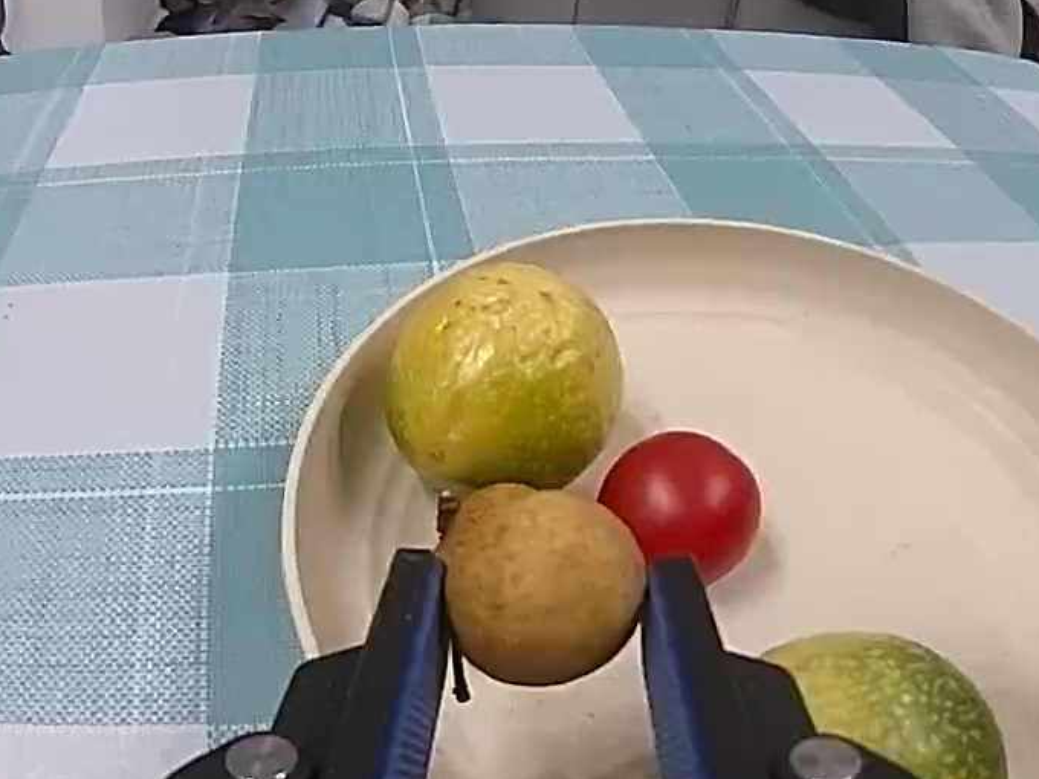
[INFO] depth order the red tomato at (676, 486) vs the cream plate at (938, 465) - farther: the cream plate
